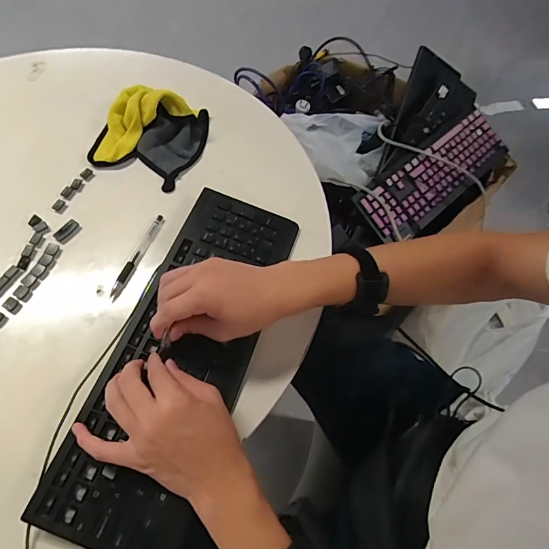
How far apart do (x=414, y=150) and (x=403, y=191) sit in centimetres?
11.0

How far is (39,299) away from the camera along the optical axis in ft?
1.558

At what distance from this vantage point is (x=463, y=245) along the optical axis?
446 millimetres

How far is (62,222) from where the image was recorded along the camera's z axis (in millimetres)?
526

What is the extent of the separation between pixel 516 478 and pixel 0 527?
0.471 meters

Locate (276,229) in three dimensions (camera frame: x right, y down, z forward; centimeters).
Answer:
(0.2, -6.2, 53.9)

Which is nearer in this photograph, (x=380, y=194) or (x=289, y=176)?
(x=289, y=176)

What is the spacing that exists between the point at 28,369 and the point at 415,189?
30.84 inches

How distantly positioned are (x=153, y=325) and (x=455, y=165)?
0.795 m

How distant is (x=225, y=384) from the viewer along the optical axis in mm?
444

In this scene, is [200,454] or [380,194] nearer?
[200,454]

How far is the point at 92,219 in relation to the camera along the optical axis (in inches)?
21.03

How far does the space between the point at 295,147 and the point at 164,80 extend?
0.247 metres

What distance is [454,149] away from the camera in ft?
3.051

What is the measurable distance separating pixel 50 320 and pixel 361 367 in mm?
475

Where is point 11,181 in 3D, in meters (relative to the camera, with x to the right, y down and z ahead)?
(-0.376, -0.133, 0.548)

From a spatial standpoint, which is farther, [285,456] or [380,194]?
[285,456]

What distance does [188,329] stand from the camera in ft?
1.394

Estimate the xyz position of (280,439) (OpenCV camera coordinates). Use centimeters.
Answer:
(1.5, 47.7, 115.8)

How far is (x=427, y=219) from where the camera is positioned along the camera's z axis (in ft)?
2.854

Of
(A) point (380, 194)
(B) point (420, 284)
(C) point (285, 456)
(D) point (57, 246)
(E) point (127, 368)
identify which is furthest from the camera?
(C) point (285, 456)

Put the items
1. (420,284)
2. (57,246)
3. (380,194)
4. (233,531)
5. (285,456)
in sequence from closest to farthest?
(233,531) → (420,284) → (57,246) → (380,194) → (285,456)

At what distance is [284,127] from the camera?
64.6cm
